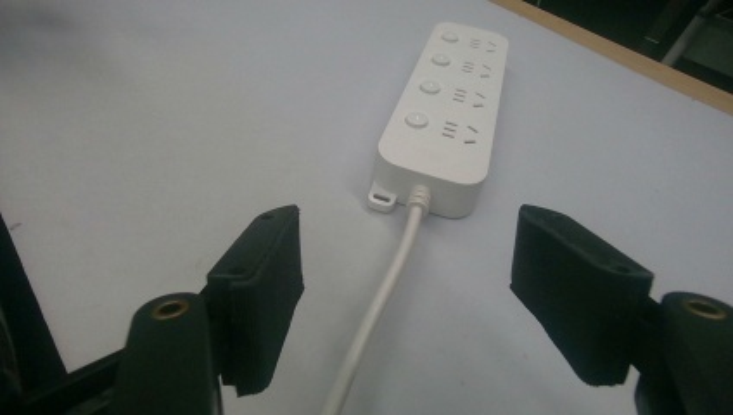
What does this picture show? A white power strip with its cord lies on a pale surface, with the two dark jaws of a gripper in the foreground.
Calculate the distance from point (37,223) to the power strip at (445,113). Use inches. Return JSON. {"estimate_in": 9.8}
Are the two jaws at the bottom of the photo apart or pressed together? Apart
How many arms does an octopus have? An octopus has eight arms.
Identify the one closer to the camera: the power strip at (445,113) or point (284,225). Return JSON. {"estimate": "point (284,225)"}
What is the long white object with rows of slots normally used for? Plugging in electrical devices
